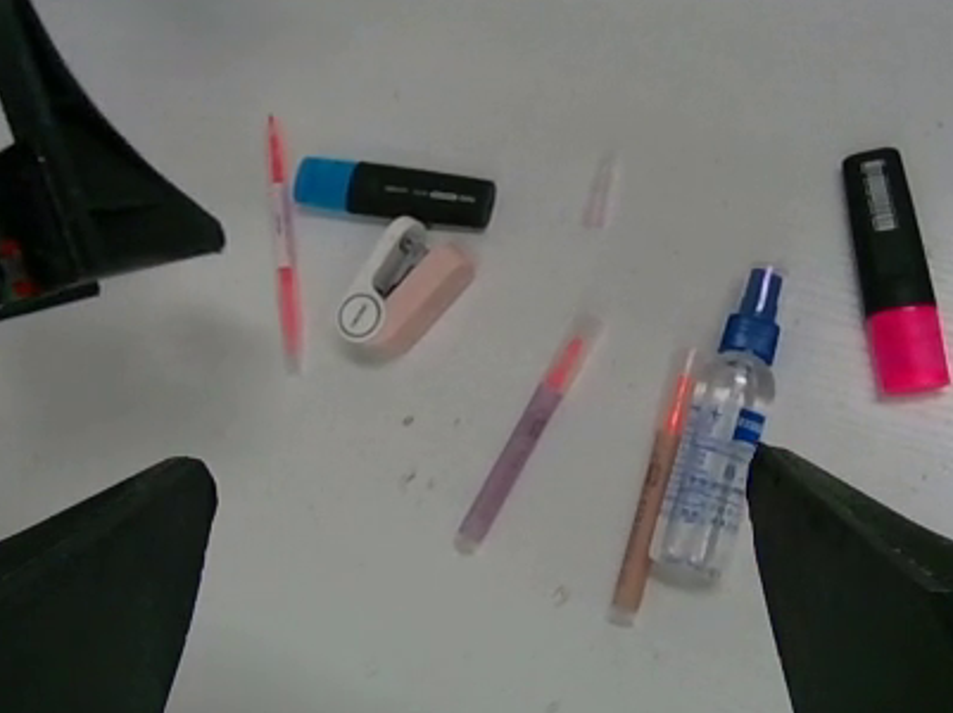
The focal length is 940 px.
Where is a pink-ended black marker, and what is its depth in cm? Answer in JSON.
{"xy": [899, 307], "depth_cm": 37.5}
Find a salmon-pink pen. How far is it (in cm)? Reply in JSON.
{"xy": [557, 381], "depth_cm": 42.6}
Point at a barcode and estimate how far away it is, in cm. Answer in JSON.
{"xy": [878, 196], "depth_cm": 39.0}
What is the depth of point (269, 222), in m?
0.496
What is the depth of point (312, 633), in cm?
43.3
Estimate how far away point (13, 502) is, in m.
0.503
